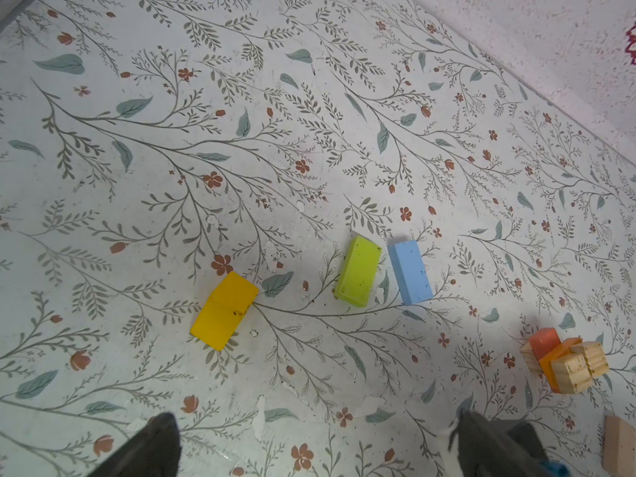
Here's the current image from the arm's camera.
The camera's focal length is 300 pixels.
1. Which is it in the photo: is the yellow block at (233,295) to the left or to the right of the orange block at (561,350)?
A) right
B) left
B
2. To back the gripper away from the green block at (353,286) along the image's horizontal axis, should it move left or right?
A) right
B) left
B
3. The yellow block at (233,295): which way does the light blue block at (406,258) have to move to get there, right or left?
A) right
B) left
B
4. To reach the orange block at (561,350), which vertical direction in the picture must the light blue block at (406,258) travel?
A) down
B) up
A
